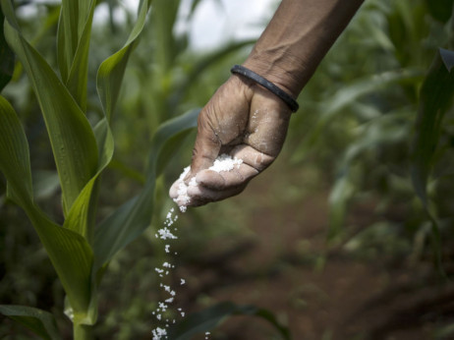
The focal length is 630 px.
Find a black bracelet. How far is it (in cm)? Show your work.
Pixel: (266, 85)
Opposite edges: (235, 65), (299, 106)
Size in the image = √((299 - 235)² + (106 - 65)²) = 76 px
Actual size ≈ 7.2 cm
Distance from the camera = focal length × actual size / size in the image = 630 × 7.2 / 76 = 59.7 cm
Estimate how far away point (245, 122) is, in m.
0.611
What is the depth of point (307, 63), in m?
0.594
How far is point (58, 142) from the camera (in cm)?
58.1
